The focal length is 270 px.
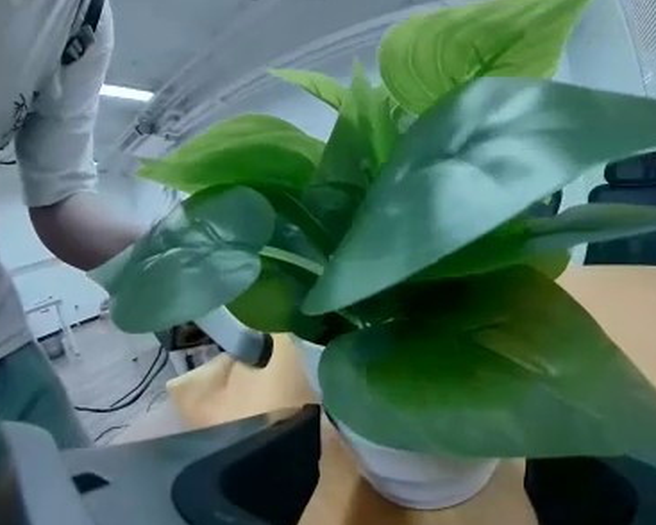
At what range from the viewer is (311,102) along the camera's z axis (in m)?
3.099

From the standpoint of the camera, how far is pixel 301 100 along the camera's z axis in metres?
3.138

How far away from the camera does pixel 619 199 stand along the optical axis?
27.09 inches

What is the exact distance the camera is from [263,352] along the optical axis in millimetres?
167

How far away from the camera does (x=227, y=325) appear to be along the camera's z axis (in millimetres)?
171

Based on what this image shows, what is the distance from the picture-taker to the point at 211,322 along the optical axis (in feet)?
0.576

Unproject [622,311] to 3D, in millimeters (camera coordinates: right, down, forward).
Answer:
(359, 60, 202)

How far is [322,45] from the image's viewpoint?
245.5cm

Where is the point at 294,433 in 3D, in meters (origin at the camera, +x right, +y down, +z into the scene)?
(-0.013, 0.051, 0.077)

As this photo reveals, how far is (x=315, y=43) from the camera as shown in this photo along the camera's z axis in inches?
97.34

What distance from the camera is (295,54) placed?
2.636m

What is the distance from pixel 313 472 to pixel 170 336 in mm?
189

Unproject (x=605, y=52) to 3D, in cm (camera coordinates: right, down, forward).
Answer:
(155.7, -139.2, 84.4)
